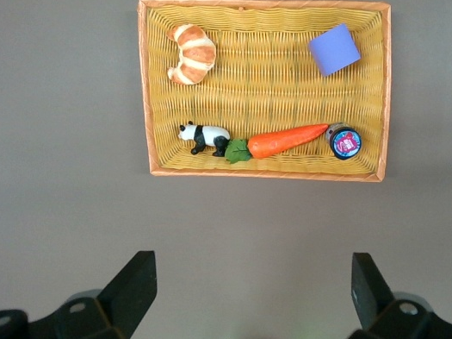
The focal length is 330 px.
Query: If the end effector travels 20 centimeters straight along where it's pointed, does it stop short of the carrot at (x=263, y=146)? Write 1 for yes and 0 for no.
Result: 1
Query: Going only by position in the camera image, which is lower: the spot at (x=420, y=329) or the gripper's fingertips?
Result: the spot at (x=420, y=329)
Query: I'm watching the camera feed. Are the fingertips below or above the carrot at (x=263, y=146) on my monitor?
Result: below
